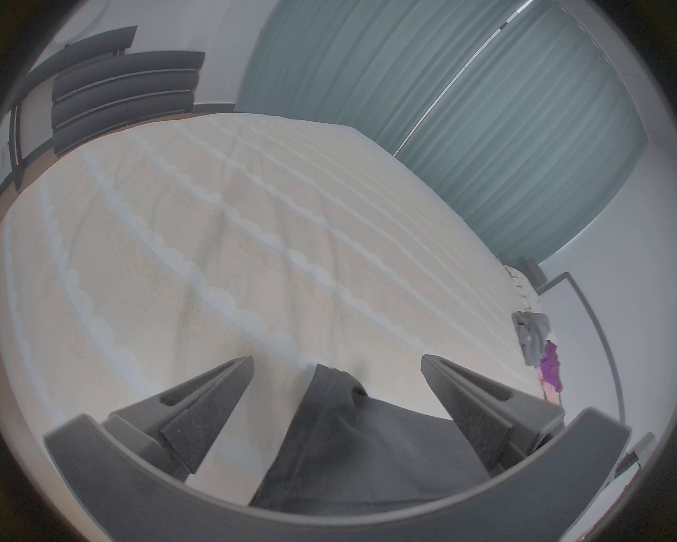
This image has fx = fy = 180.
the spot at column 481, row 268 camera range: 573 millimetres.
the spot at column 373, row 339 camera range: 173 millimetres.
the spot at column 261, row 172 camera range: 232 millimetres.
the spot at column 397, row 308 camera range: 215 millimetres.
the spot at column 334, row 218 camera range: 252 millimetres.
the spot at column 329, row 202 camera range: 271 millimetres.
